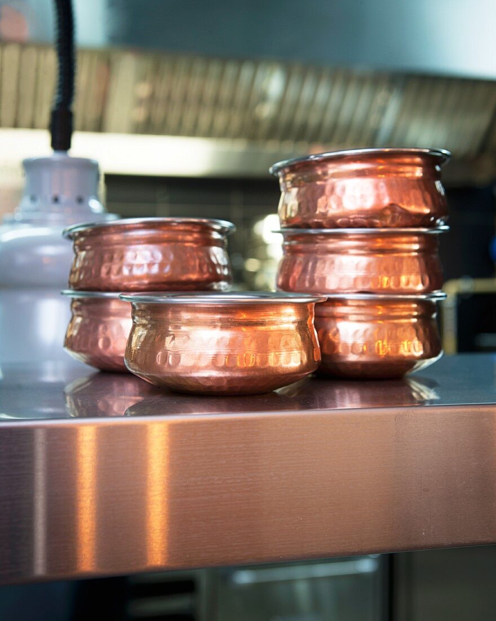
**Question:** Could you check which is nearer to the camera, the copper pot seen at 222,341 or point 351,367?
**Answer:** Looking at the copper pot seen at 222,341 and point 351,367, what sits nearer the lens is the copper pot seen at 222,341.

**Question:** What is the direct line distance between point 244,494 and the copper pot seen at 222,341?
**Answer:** The direct distance between point 244,494 and the copper pot seen at 222,341 works out to 11 centimeters.

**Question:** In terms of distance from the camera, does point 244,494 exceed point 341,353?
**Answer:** nope

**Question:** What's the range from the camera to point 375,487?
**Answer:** Along the camera's viewing axis, point 375,487 is 72 centimeters out.

